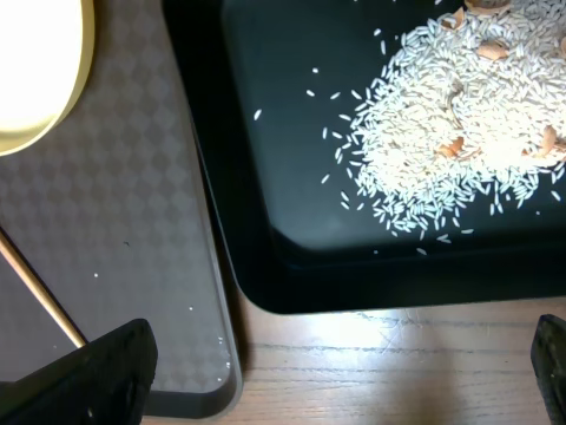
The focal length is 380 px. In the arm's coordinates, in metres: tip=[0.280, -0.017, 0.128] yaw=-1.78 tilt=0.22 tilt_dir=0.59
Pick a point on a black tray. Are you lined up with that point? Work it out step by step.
Black tray: pixel (251, 45)
Where the gripper would land: (374, 207)
Gap right in the picture ≈ -0.071 m
Gap up in the picture ≈ 0.090 m
Picture right, in the arm's axes = (cos(yaw), sin(yaw)) = (cos(-1.78), sin(-1.78)) = (-0.208, -0.978)
Picture up, in the arm's axes = (-sin(yaw), cos(yaw)) = (0.978, -0.208)
Move = gap right · picture right + gap up · picture up = -0.071 · (-0.208, -0.978) + 0.090 · (0.978, -0.208) = (0.103, 0.051) m
Goal = tip + move = (0.280, -0.017) + (0.103, 0.051) = (0.383, 0.034) m
Distance to move = √(0.103² + 0.051²) = 0.115 m
Lined up (within 0.02 m)? 0.115 ≥ 0.02, so no
